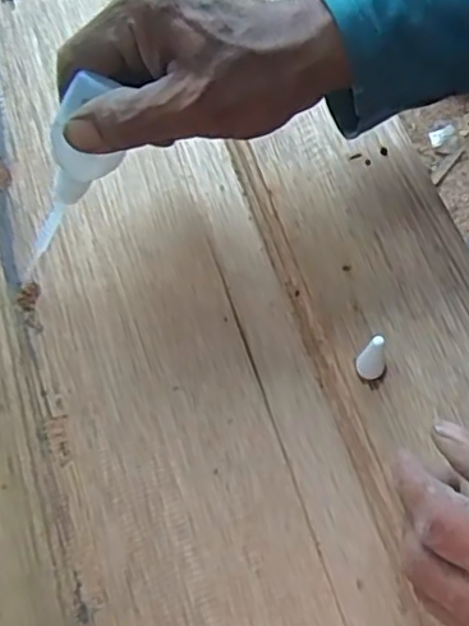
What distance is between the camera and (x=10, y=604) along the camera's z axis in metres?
0.343

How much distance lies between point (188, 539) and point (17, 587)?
0.077m

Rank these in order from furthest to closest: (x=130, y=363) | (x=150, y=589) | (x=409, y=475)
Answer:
(x=130, y=363) > (x=150, y=589) > (x=409, y=475)

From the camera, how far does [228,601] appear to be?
1.106ft

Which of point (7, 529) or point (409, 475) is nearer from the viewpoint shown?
point (409, 475)

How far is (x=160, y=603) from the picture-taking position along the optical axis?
33.9cm

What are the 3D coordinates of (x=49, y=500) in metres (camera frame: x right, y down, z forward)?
(-0.086, 0.087, 0.360)

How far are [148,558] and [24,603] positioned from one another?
0.183 ft

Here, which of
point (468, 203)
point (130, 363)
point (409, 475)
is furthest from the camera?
point (468, 203)

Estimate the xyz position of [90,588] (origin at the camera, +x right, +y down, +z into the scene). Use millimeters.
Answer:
(-63, 122, 344)

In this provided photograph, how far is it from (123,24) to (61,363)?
0.560 ft

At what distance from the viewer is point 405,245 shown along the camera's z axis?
402mm

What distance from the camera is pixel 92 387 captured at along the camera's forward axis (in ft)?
1.255

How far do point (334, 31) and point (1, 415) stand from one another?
0.244 metres

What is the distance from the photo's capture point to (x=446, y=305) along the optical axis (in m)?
0.386

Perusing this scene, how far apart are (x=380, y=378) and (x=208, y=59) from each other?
0.578 feet

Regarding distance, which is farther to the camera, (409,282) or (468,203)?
(468,203)

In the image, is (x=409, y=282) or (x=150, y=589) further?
(x=409, y=282)

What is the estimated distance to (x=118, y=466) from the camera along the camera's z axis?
14.34 inches

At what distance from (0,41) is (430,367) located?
34.2cm

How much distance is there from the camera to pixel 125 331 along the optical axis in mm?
393

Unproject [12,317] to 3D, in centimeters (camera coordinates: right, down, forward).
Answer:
(-11.6, 0.2, 40.0)

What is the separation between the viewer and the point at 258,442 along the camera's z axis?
36.5cm
